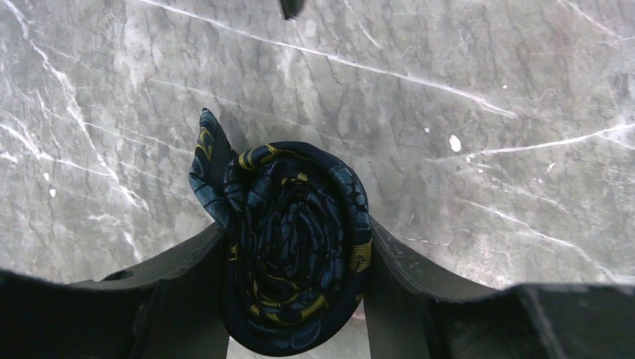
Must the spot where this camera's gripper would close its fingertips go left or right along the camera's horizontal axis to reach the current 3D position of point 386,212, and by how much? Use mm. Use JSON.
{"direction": "right", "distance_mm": 42}

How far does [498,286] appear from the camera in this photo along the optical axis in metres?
0.16

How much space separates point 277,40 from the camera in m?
0.18

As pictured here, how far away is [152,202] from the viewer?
0.18 m

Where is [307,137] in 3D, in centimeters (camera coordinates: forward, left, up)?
(17.2, 0.5, 2.3)

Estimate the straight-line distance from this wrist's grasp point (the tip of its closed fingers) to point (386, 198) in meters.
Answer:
0.05

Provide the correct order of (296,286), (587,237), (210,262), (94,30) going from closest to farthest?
(210,262)
(296,286)
(587,237)
(94,30)

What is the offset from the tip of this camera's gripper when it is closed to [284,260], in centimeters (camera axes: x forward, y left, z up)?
(-2.9, 0.6, -1.2)

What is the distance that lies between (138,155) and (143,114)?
23 millimetres

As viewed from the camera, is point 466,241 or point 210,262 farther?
point 466,241

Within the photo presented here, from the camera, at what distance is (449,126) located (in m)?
0.16

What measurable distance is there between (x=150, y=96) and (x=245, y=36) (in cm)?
6.4

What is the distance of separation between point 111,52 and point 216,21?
6.7 cm

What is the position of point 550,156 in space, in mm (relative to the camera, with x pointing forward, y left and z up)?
(157, -115, 12)

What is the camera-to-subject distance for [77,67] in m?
0.19

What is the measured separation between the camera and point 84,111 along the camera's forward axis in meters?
0.19

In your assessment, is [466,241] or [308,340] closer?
[308,340]

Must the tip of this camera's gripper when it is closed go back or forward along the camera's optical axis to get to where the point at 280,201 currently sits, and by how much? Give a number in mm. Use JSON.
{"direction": "back", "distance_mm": 25}

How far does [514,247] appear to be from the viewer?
156mm

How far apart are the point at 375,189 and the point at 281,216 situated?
6.1cm

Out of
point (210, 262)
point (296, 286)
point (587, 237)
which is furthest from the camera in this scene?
point (587, 237)

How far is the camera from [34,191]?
7.45 inches

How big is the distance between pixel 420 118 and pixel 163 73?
146 mm

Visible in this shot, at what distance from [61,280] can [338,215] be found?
0.17m

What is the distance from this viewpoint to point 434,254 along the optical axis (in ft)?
0.53

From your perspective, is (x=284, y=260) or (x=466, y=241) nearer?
(x=284, y=260)

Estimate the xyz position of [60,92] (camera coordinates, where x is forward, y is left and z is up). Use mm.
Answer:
(192, 154, 54)
